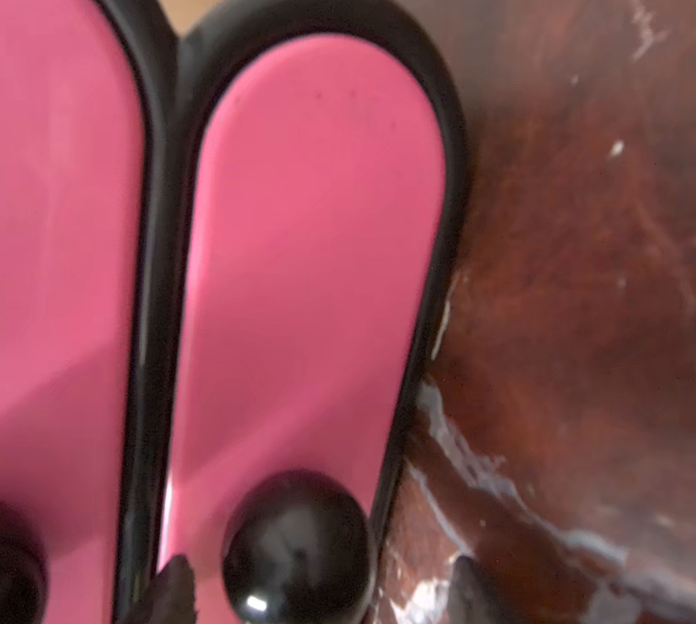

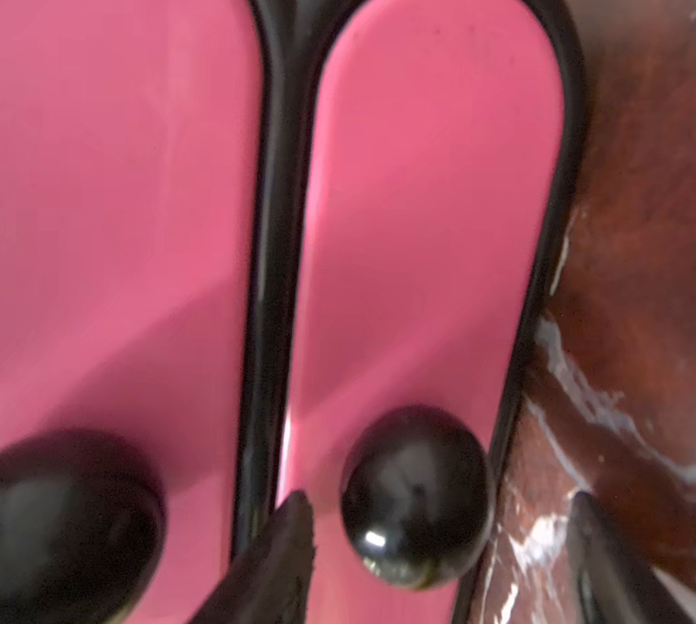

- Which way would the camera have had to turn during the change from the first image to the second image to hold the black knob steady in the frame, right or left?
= right
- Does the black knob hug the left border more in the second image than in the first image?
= no
